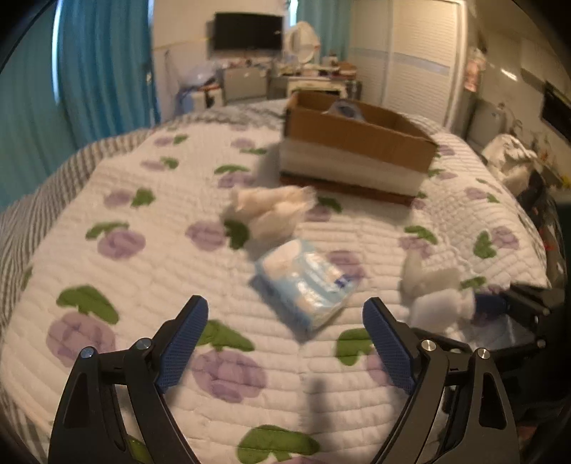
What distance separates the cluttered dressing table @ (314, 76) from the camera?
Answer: 68.0 inches
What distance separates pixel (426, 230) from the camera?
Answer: 9.6 inches
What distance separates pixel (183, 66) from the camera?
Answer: 52.3 inches
